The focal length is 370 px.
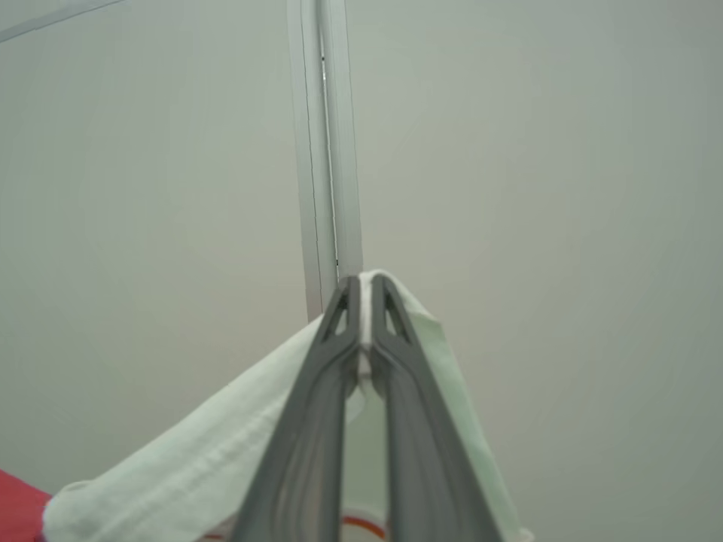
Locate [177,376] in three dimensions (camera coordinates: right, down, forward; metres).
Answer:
(-0.234, 0.134, 0.470)

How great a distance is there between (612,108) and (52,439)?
0.819 metres

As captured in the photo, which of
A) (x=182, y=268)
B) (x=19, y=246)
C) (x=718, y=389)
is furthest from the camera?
(x=19, y=246)

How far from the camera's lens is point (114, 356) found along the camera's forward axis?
0.490 meters

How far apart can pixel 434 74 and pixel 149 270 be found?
0.432 metres

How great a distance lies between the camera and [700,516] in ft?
1.146

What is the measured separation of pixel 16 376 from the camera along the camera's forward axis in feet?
1.717

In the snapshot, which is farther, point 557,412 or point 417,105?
point 417,105

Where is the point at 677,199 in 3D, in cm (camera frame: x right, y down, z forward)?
(31.9, -7.2, 35.4)

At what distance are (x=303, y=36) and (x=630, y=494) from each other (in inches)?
25.44

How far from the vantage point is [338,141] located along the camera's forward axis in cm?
45.1

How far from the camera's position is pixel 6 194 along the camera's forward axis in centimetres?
55.0

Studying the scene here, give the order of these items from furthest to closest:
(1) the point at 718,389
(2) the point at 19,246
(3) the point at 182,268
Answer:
1. (2) the point at 19,246
2. (3) the point at 182,268
3. (1) the point at 718,389

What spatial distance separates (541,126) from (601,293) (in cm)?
18.9

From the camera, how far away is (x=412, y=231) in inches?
16.56

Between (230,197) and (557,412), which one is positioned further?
(230,197)

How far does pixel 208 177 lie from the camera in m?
0.477

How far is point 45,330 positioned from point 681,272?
788 mm

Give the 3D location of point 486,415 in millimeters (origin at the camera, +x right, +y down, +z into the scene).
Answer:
(136, 158, 397)

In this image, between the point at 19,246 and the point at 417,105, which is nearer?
the point at 417,105

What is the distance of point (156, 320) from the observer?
0.479 meters

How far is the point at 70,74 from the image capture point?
1.745 ft

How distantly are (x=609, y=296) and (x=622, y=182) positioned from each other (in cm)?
11.9
